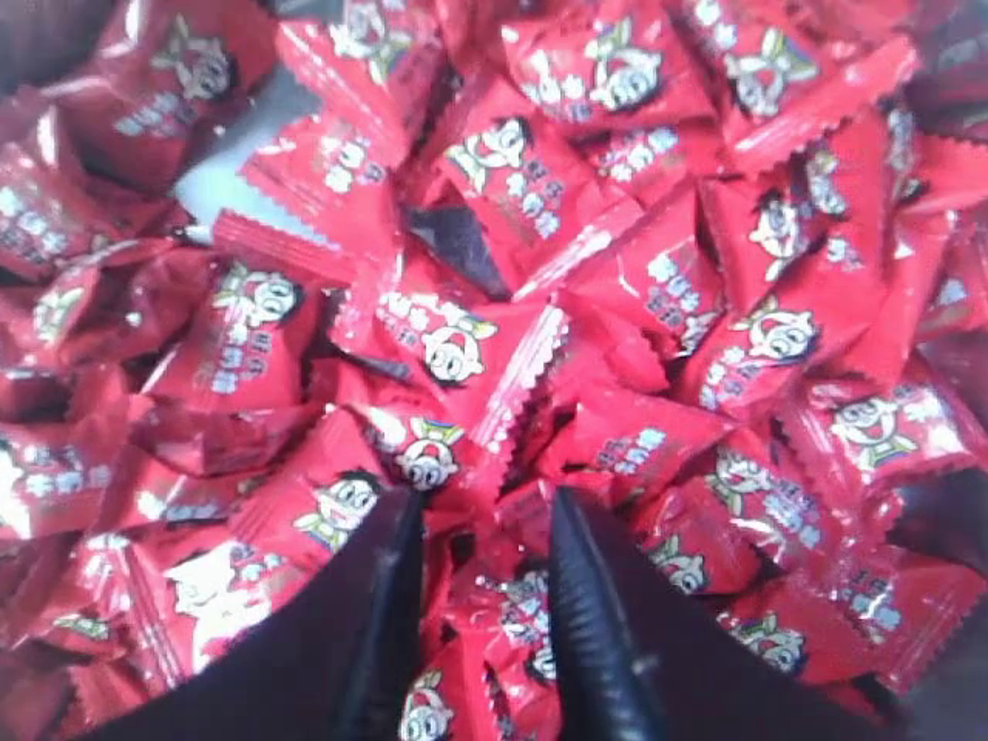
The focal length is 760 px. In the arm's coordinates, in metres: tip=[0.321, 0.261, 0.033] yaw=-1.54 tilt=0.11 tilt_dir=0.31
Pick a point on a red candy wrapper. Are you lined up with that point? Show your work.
Red candy wrapper: pixel (605, 65)
Spot straight below the gripper: (491, 456)
Error right in the image ≈ 0.017 m
Error up in the image ≈ 0.074 m
Image right, in the arm's axes = (cos(yaw), sin(yaw)) = (cos(-1.54), sin(-1.54)) = (0.031, -1.000)
Image up, in the arm's axes = (-sin(yaw), cos(yaw)) = (1.000, 0.031)
Move = error right · image right + error up · image up = 0.017 · (0.031, -1.000) + 0.074 · (1.000, 0.031) = (0.075, -0.015) m
Goal = tip + move = (0.321, 0.261) + (0.075, -0.015) = (0.396, 0.246) m
Distance to move = √(0.075² + (-0.015)²) = 0.076 m
Lined up (within 0.02 m)? 0.076 ≥ 0.02, so no
